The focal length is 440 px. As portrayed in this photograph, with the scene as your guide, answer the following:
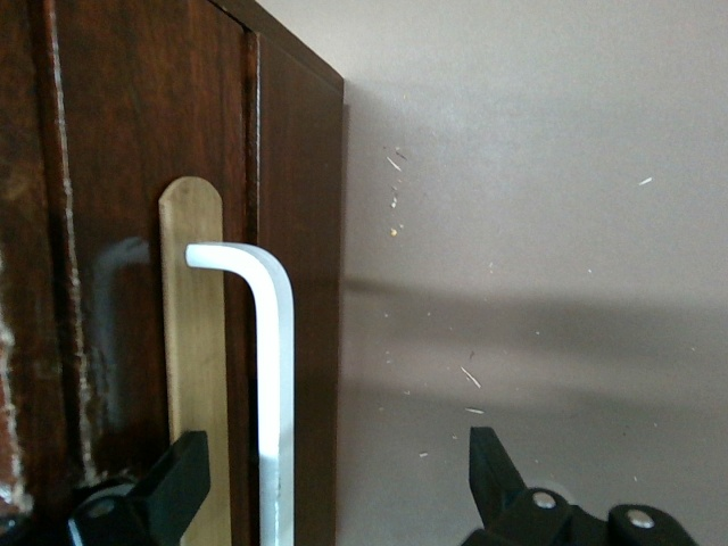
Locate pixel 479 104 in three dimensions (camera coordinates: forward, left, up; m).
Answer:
(0.254, -0.065, 0.101)

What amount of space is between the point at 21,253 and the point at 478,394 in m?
0.250

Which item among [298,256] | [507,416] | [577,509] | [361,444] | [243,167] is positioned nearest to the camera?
[577,509]

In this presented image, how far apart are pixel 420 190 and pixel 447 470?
0.610ft

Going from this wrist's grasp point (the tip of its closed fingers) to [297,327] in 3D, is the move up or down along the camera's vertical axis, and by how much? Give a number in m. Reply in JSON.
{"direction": "up", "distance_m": 0.037}

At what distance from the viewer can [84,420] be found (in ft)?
0.365

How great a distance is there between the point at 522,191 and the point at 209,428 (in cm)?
20.4

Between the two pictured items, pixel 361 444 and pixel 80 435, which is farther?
pixel 361 444

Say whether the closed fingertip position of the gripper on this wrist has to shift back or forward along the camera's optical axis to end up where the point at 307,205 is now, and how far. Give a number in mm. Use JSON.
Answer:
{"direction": "forward", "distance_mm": 65}

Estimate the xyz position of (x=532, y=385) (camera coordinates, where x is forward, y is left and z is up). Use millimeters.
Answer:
(271, -102, -66)

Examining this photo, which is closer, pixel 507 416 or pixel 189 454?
pixel 189 454

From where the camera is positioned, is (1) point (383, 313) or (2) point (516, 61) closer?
(2) point (516, 61)

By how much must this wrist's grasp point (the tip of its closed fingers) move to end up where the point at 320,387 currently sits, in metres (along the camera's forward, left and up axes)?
(0.105, 0.019, -0.005)

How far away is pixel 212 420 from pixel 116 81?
11.2 cm

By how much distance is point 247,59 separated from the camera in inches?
6.57

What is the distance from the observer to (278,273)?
14.0 centimetres

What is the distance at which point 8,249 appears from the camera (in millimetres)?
91

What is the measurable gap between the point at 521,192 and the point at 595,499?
0.196 meters

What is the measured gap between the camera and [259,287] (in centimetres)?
13.6

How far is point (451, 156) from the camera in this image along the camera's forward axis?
26.2 centimetres

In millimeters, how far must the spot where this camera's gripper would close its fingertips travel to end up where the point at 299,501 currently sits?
110

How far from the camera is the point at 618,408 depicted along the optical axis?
260 millimetres

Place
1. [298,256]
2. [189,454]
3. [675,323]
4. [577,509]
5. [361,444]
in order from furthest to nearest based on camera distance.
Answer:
[361,444], [675,323], [298,256], [189,454], [577,509]

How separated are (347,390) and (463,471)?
3.70 inches

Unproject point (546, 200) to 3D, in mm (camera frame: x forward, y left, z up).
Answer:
(252, -103, 44)

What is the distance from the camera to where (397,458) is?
304mm

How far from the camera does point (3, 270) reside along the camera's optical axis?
0.091 m
